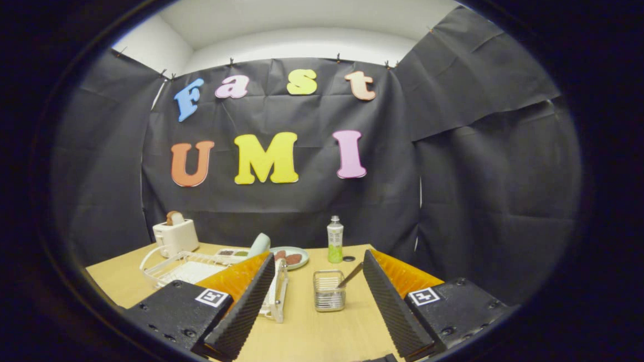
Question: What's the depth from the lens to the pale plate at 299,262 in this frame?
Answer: ~600 mm

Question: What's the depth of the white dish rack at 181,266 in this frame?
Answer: ~409 mm

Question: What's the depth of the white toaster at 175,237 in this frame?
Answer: ~500 mm

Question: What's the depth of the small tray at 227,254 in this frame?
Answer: ~628 mm

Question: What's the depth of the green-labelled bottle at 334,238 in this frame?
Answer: ~621 mm

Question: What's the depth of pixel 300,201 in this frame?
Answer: ~923 mm

